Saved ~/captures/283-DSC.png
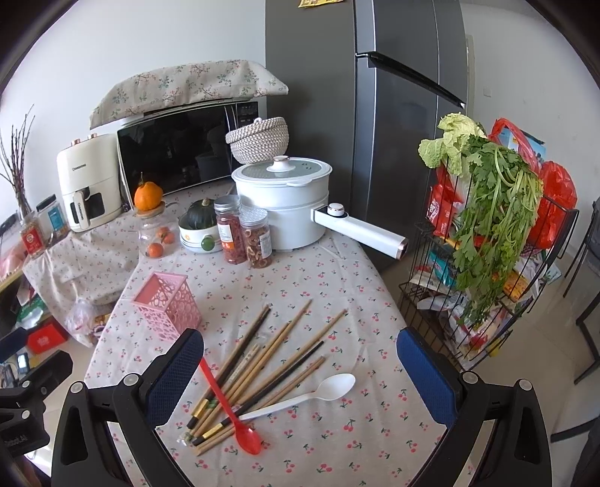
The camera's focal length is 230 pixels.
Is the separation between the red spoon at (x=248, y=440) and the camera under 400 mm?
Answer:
yes
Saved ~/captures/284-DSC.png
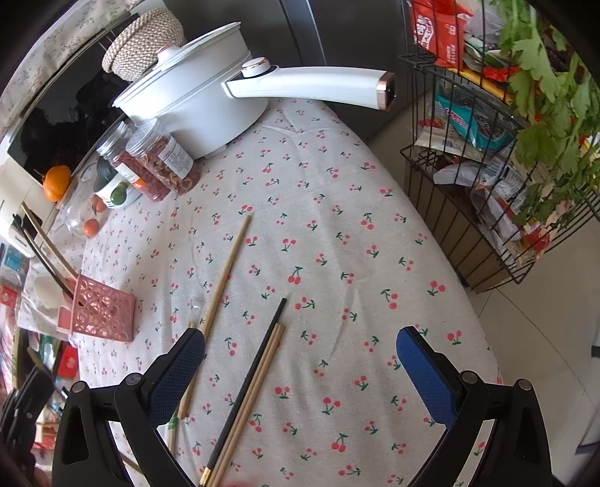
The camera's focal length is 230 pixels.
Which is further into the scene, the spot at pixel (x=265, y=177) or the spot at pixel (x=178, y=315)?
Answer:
the spot at pixel (x=265, y=177)
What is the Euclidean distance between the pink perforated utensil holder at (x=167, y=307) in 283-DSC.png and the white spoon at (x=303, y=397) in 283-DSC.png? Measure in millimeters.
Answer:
219 mm
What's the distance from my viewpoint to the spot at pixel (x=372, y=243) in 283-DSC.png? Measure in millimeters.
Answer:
416 mm
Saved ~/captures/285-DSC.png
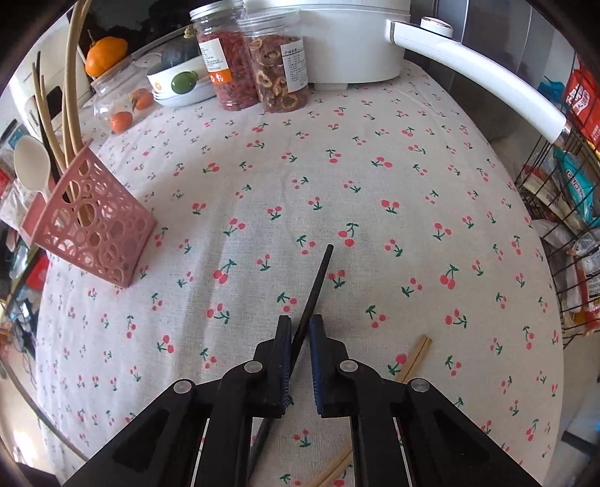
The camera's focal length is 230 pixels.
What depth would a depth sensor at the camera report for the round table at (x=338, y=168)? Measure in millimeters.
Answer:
173 mm
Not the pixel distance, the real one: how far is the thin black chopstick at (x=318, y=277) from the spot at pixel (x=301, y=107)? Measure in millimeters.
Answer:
196 mm
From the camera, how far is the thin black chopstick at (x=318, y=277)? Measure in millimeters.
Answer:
138 mm
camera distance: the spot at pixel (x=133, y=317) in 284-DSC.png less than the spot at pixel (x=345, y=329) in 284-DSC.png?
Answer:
no
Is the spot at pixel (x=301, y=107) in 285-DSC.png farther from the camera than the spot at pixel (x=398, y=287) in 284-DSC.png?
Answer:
yes
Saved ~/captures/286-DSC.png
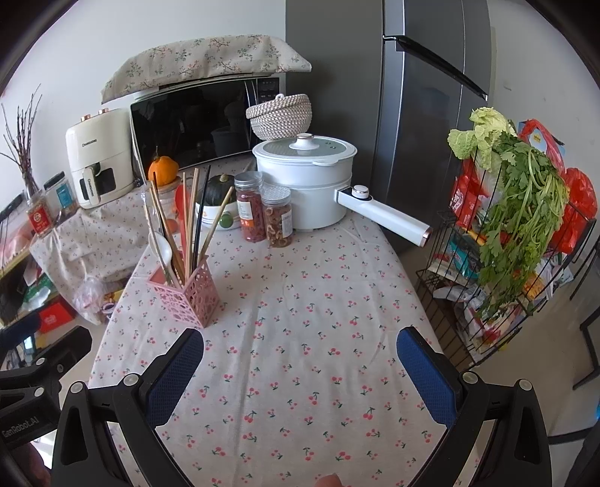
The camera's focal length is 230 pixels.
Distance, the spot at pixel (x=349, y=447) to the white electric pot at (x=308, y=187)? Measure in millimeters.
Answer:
440 mm
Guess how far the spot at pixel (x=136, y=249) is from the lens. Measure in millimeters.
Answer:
627 mm
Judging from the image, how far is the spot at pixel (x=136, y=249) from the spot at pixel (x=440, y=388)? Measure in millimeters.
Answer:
832 mm
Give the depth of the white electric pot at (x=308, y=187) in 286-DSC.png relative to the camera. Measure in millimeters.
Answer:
441 mm
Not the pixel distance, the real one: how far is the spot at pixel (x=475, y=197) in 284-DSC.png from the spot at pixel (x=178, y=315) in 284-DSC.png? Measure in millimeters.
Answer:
429 mm
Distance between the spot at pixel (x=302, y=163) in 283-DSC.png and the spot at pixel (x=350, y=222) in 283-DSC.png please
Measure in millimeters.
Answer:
229 mm
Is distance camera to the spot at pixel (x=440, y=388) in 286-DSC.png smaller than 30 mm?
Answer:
no
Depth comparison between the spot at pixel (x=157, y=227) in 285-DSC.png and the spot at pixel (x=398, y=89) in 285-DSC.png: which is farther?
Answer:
the spot at pixel (x=398, y=89) in 285-DSC.png
